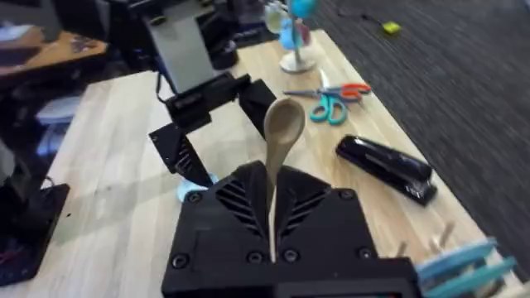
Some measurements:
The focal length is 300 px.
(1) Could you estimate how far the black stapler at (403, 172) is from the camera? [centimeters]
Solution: That's 49 centimeters.
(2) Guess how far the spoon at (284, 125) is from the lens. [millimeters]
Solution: About 201 millimeters from the camera.
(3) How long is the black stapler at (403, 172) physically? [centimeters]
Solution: close to 17 centimeters
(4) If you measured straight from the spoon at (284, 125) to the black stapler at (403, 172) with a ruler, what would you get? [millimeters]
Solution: Straight line: 357 millimeters.
